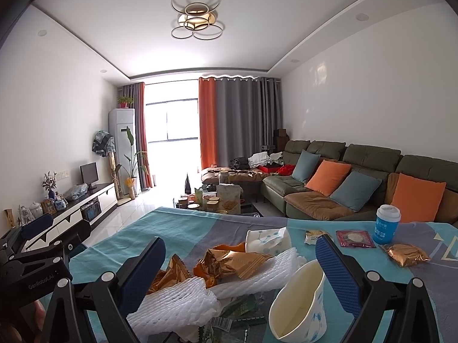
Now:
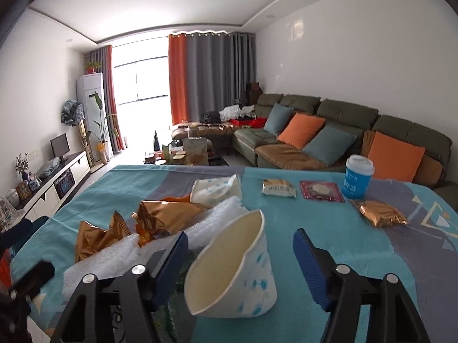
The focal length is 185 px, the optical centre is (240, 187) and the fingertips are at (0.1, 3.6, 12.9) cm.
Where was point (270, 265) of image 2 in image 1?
[322, 302]
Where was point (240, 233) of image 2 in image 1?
[305, 278]
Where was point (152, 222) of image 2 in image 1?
[216, 268]
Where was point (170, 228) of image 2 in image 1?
[241, 273]
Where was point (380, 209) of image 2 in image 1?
[406, 250]
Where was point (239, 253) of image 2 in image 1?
[308, 293]
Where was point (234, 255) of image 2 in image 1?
[302, 295]
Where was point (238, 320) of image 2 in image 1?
out of view
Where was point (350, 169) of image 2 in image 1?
[380, 218]
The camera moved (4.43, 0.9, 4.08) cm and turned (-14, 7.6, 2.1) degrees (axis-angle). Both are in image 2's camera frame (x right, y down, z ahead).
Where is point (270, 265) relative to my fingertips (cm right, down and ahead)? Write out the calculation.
In image 1: (322, 302)
Lens distortion: too large to triangulate
Estimated depth: about 14.0 cm
Right of the camera: about 2.4 cm
Down from the camera: about 6.4 cm
Offset = (right, down, depth) - fingertips = (2.4, 6.4, 14.0) - (0.1, 3.6, 12.9) = (2.3, 2.8, 1.1) cm
Between the fingers? no
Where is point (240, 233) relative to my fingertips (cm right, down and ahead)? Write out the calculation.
In image 1: (305, 278)
Lens distortion: too large to triangulate
Estimated depth: about 14.5 cm
Right of the camera = (x - centre x) * depth / focal length = (240 - 240) * 14.5 / 185 = 0.0 cm
Down from the camera = (y - centre y) * depth / focal length = (233 - 187) * 14.5 / 185 = 3.6 cm
Offset = (right, down, depth) - fingertips = (0.0, 3.6, 14.5) - (0.1, 3.6, 12.9) = (-0.1, 0.0, 1.6) cm
Between the fingers? no
